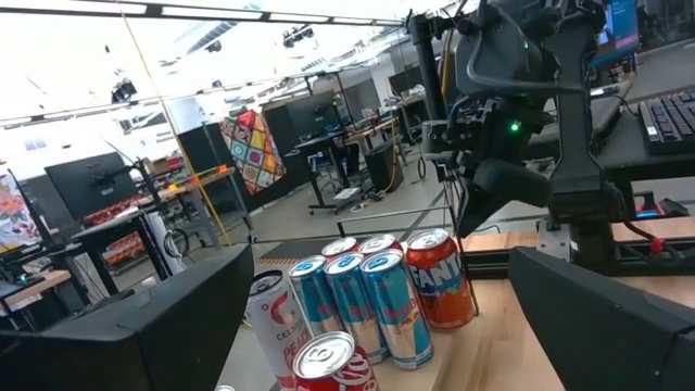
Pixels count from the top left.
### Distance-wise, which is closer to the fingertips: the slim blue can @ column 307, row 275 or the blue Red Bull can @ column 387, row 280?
the blue Red Bull can

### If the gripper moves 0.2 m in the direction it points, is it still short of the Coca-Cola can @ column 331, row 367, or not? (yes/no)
no

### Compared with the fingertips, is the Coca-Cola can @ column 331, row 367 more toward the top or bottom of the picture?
bottom

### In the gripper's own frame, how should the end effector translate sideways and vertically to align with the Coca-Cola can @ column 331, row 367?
left 0.025 m; down 0.163 m

